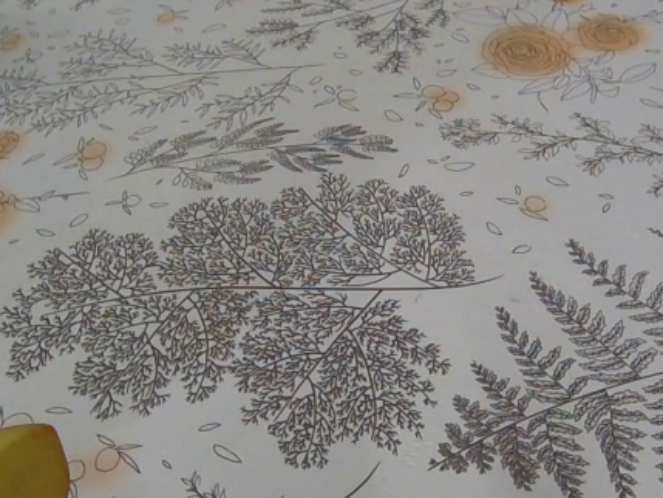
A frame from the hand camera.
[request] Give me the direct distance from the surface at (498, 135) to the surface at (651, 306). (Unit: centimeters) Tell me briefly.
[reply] From the surface at (498, 135) to the surface at (651, 306) it is 8.8cm.
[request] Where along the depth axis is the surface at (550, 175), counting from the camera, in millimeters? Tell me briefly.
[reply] Seen from the camera, the surface at (550, 175) lies at a depth of 220mm.
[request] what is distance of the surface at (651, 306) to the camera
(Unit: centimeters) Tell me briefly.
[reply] The camera sees the surface at (651, 306) at a depth of 18.3cm.
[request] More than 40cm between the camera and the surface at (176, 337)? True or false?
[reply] false
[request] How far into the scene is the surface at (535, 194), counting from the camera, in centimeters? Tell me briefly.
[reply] The surface at (535, 194) sits 21.5cm from the camera.
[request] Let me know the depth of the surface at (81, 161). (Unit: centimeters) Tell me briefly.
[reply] From the lens, the surface at (81, 161) is about 24.5cm away.
